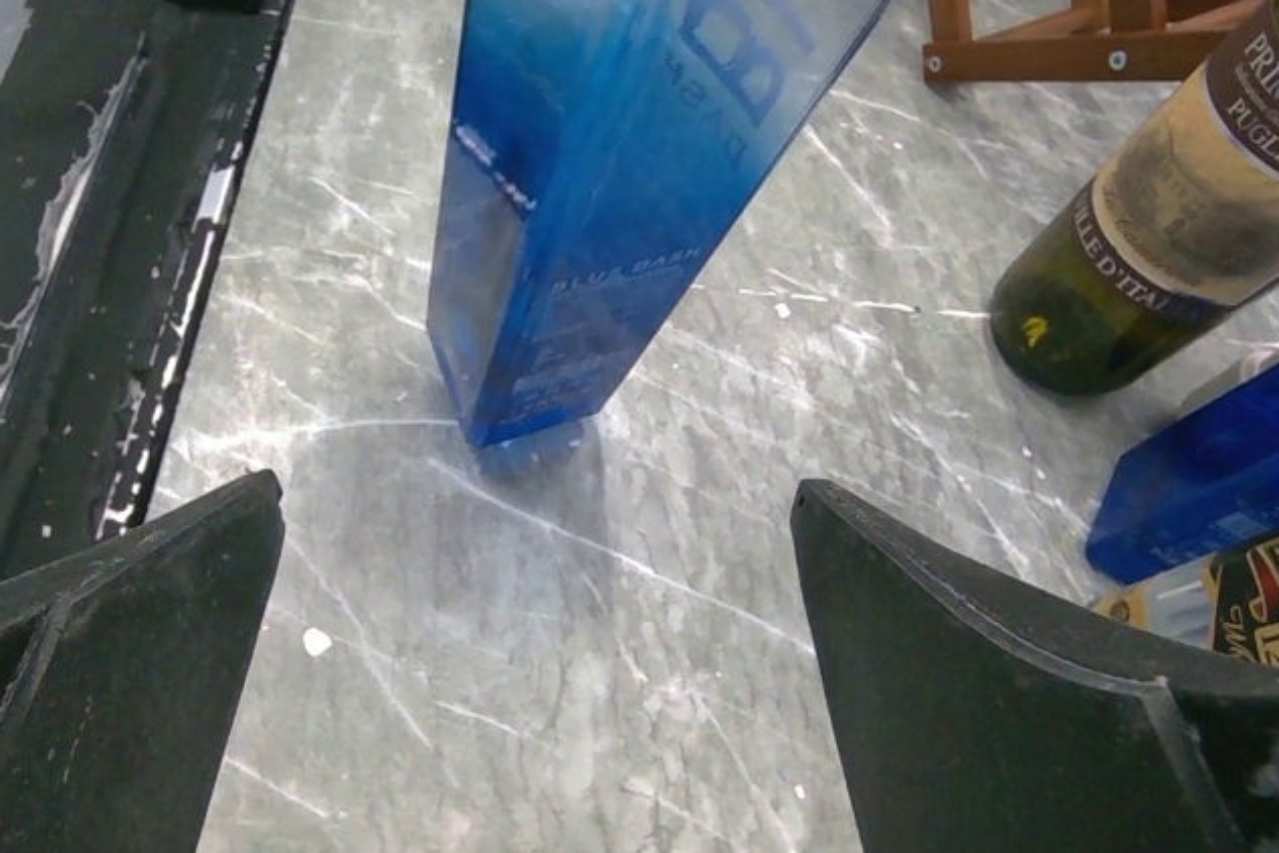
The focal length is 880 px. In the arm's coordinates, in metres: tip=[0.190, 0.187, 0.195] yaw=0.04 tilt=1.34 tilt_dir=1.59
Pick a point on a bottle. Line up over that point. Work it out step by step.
Bottle: at (1253, 172)
Going straight down, the gripper lands at: (501, 679)
Offset right in the picture ≈ 0.227 m
Offset up in the picture ≈ 0.134 m
Picture right, in the arm's axes = (cos(yaw), sin(yaw)) = (cos(0.04), sin(0.04)) = (0.999, 0.040)
Picture up, in the arm's axes = (-sin(yaw), cos(yaw)) = (-0.040, 0.999)
Move = offset right · picture right + offset up · picture up = 0.227 · (0.999, 0.040) + 0.134 · (-0.040, 0.999) = (0.221, 0.143) m
New position = tip + move = (0.190, 0.187) + (0.221, 0.143) = (0.411, 0.330) m
Distance to move = √(0.221² + 0.143²) = 0.263 m
Lined up already (within 0.02 m)? 0.263 ≥ 0.02, so no
